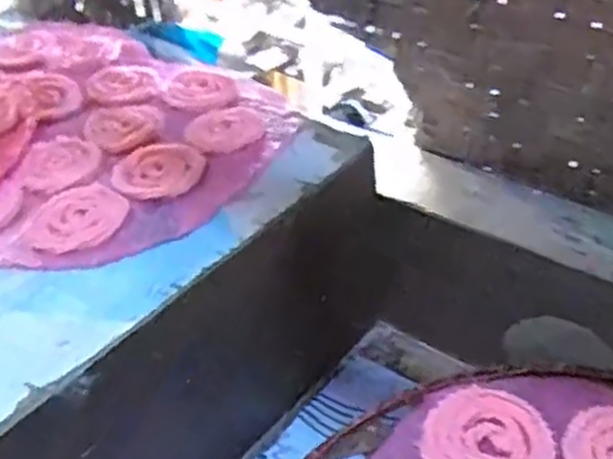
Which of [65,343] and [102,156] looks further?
[102,156]

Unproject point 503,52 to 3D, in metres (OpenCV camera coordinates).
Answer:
(0.214, -0.191, 0.843)

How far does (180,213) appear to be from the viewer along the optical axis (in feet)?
2.251

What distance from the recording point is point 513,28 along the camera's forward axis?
0.817 meters

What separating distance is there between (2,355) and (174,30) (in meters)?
0.759

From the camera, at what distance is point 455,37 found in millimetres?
879

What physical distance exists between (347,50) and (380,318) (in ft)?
1.473

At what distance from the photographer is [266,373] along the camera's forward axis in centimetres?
76.5

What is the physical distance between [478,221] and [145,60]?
1.385 feet

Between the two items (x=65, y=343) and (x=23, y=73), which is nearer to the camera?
(x=65, y=343)

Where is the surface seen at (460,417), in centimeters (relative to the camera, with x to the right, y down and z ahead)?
(10.4, 12.7, 51.6)

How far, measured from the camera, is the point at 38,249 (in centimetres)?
67.5

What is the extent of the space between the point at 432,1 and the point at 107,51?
381mm

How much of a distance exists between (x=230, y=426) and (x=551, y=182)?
1.473 feet

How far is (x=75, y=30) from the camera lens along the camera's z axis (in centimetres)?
102.3

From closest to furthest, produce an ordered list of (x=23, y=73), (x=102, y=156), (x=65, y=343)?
(x=65, y=343) < (x=102, y=156) < (x=23, y=73)

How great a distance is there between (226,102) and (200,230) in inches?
8.69

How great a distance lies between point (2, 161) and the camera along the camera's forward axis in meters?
0.763

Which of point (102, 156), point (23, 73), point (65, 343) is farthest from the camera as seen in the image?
point (23, 73)

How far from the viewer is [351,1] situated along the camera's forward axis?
95.9 centimetres

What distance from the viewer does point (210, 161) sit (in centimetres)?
73.9

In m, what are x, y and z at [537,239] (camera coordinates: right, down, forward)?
(0.257, 0.012, 0.850)
